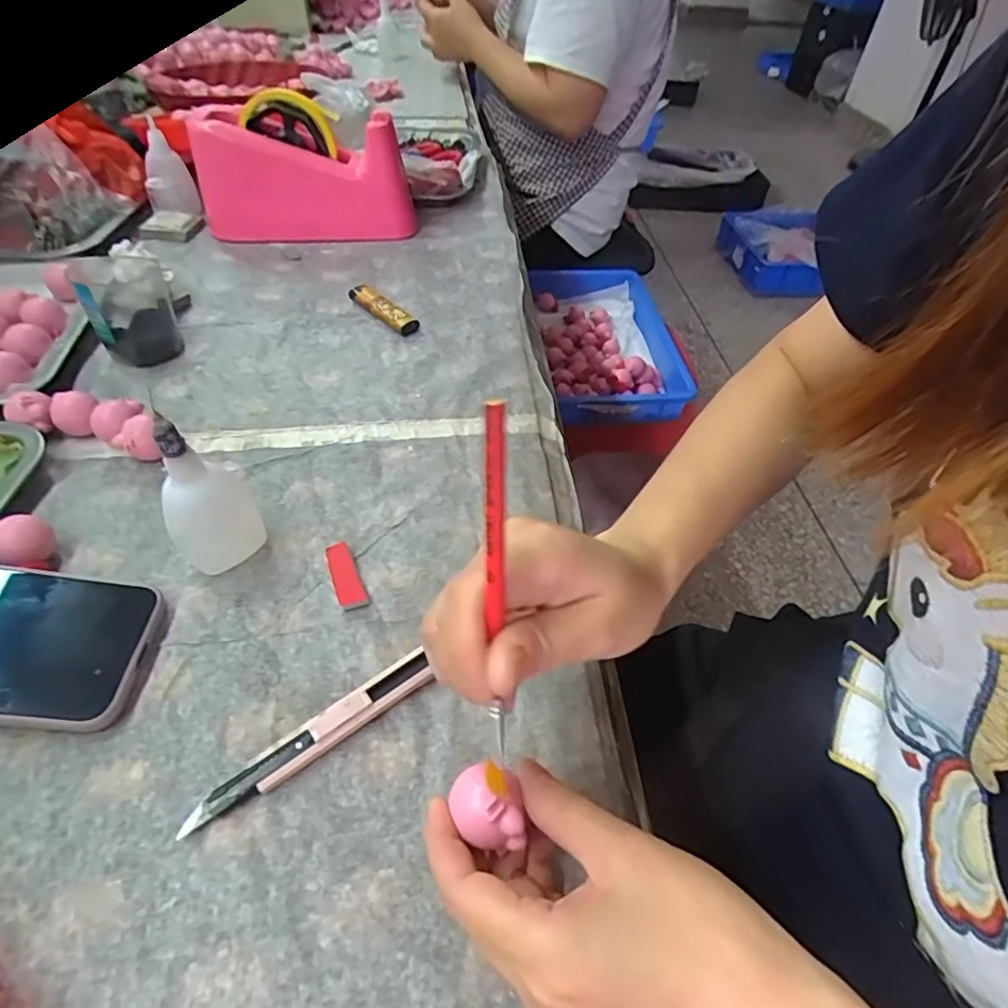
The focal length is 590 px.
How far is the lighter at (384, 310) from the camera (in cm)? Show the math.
Edge pixels: (351, 288), (416, 333)
Real span: about 6.6 cm
Apparent span = sqrt((416 - 351)^2 + (333 - 288)^2) = 79 px
Distance from the camera = focal length * real span / apparent span = 590 * 6.6 / 79 = 49.3 cm
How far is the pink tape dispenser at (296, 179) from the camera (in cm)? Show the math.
Edge pixels: (194, 164), (403, 164)
Real span: about 19.8 cm
Apparent span = 403 - 194 = 209 px
Distance from the camera = focal length * real span / apparent span = 590 * 19.8 / 209 = 55.9 cm
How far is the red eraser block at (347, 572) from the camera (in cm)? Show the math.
Edge pixels: (331, 544), (357, 609)
Real span: about 3.9 cm
Apparent span = sqrt((357 - 331)^2 + (609 - 544)^2) = 70 px
Distance from the camera = focal length * real span / apparent span = 590 * 3.9 / 70 = 32.9 cm
